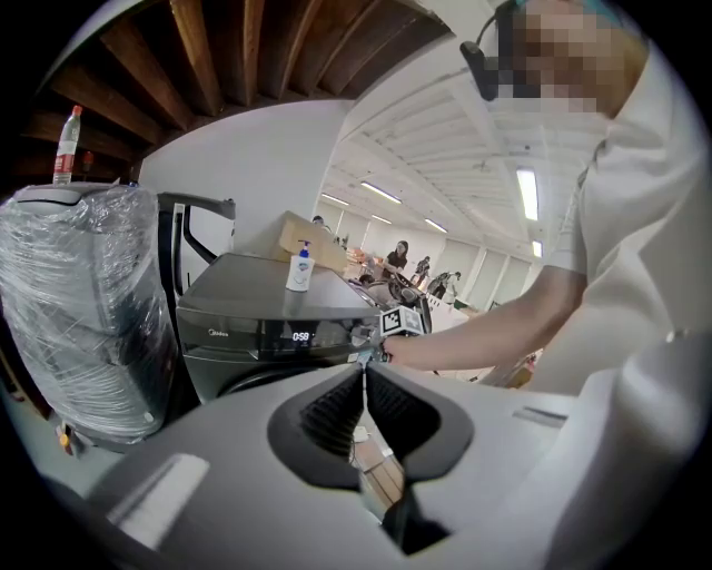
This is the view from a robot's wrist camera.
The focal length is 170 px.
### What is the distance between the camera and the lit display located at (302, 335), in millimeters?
413 mm

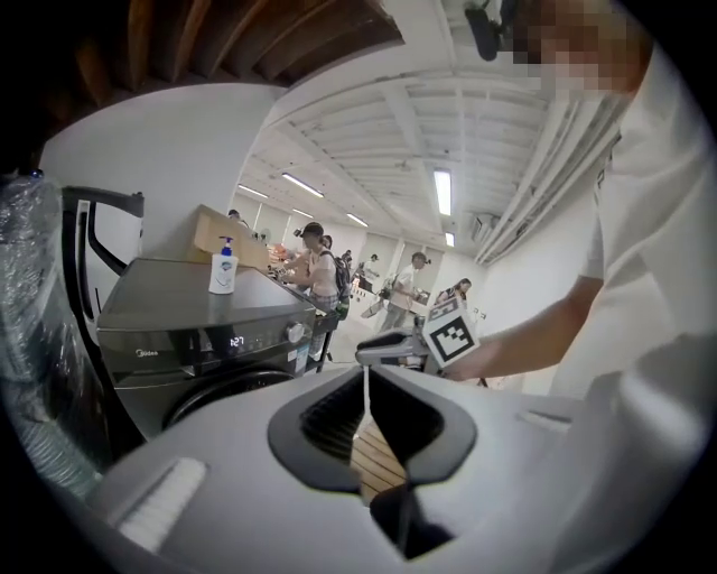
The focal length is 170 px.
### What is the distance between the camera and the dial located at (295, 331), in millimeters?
487 mm

